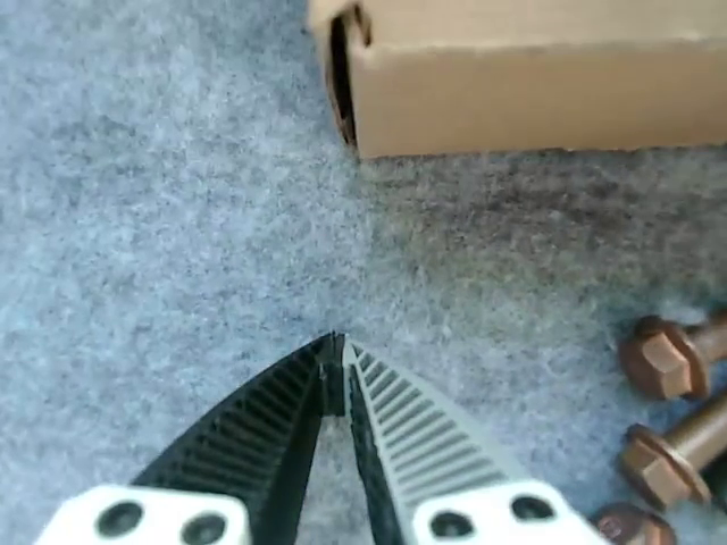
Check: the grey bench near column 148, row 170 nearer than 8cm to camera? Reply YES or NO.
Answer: NO
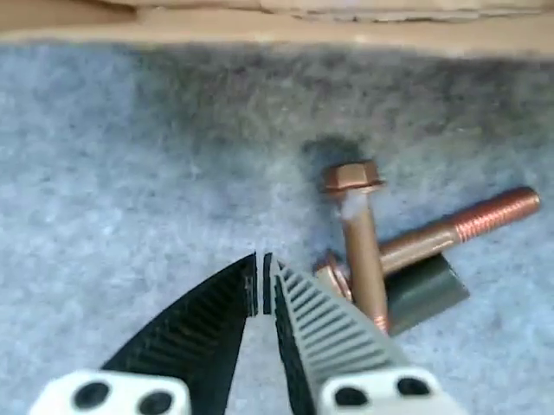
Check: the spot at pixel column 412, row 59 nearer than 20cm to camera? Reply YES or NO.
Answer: YES
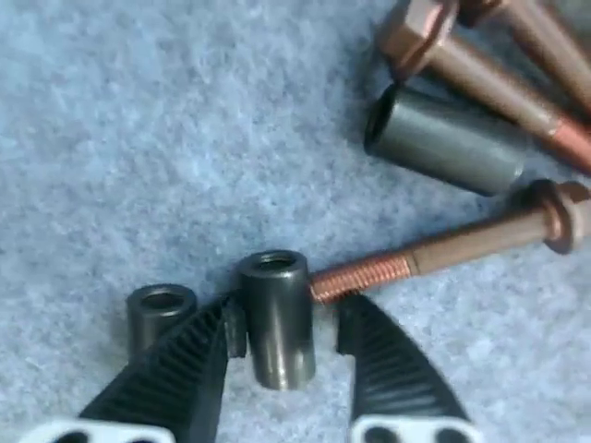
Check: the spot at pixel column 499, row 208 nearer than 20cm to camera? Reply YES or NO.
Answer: YES
